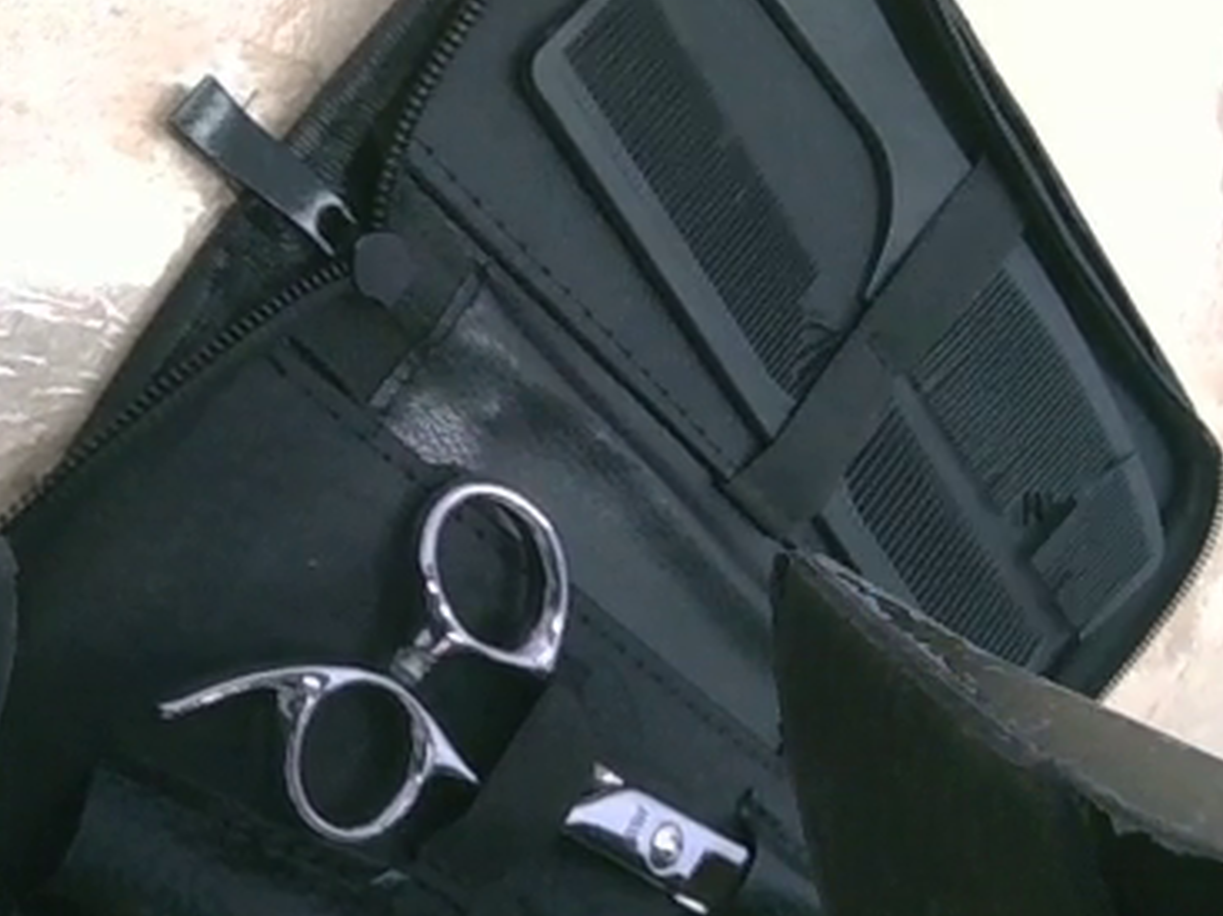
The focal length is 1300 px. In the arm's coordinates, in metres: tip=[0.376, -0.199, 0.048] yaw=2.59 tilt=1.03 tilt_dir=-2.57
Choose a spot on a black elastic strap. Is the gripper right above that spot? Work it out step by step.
Black elastic strap: pixel (974, 231)
Going straight down, the gripper lands at: (251, 566)
Gap right in the image ≈ 0.149 m
Gap up in the image ≈ 0.058 m
Image right, in the arm's axes = (cos(yaw), sin(yaw)) = (cos(2.59), sin(2.59)) = (-0.852, 0.524)
Image up, in the arm's axes = (-sin(yaw), cos(yaw)) = (-0.524, -0.852)
Move = gap right × image right + gap up × image up = 0.149 × (-0.852, 0.524) + 0.058 × (-0.524, -0.852) = (-0.157, 0.029) m
Target = tip + move = (0.376, -0.199) + (-0.157, 0.029) = (0.219, -0.170) m
Distance to move = √((-0.157)² + 0.029²) = 0.160 m
Lined up (within 0.02 m)? 0.160 ≥ 0.02, so no
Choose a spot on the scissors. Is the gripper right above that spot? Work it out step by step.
Scissors: pixel (618, 817)
Going straight down, the gripper lands at: (251, 566)
Gap right in the image ≈ 0.064 m
Gap up in the image ≈ -0.044 m
Image right, in the arm's axes = (cos(yaw), sin(yaw)) = (cos(2.59), sin(2.59)) = (-0.852, 0.524)
Image up, in the arm's axes = (-sin(yaw), cos(yaw)) = (-0.524, -0.852)
Move = gap right × image right + gap up × image up = 0.064 × (-0.852, 0.524) + (-0.044) × (-0.524, -0.852) = (-0.031, 0.071) m
Target = tip + move = (0.376, -0.199) + (-0.031, 0.071) = (0.345, -0.128) m
Distance to move = √((-0.031)² + 0.071²) = 0.077 m
Lined up (within 0.02 m)? 0.077 ≥ 0.02, so no
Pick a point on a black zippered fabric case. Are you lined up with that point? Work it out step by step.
Black zippered fabric case: pixel (671, 231)
Going straight down, the gripper lands at: (251, 566)
Gap right in the image ≈ 0.069 m
Gap up in the image ≈ 0.051 m
Image right, in the arm's axes = (cos(yaw), sin(yaw)) = (cos(2.59), sin(2.59)) = (-0.852, 0.524)
Image up, in the arm's axes = (-sin(yaw), cos(yaw)) = (-0.524, -0.852)
Move = gap right × image right + gap up × image up = 0.069 × (-0.852, 0.524) + 0.051 × (-0.524, -0.852) = (-0.086, -0.007) m
Target = tip + move = (0.376, -0.199) + (-0.086, -0.007) = (0.290, -0.206) m
Distance to move = √((-0.086)² + (-0.007)²) = 0.086 m
Lined up (within 0.02 m)? 0.086 ≥ 0.02, so no
